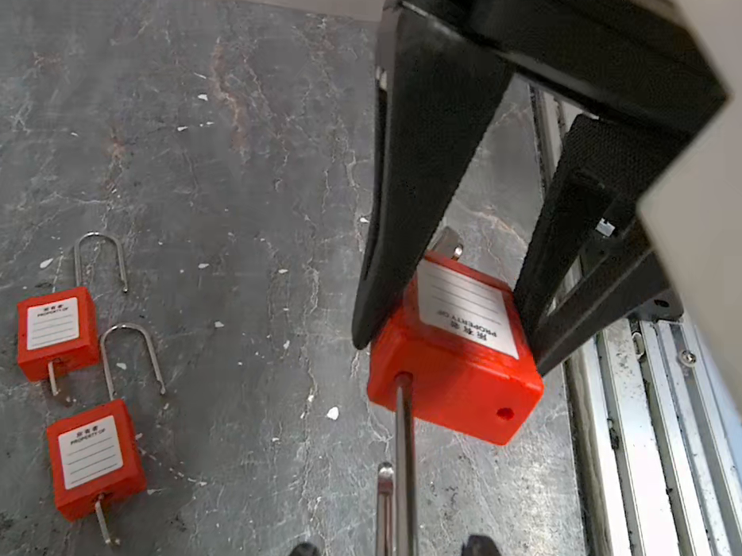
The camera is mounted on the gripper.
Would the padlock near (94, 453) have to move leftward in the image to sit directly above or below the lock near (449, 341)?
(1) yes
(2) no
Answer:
2
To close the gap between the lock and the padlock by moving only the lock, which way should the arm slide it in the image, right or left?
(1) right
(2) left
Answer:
2
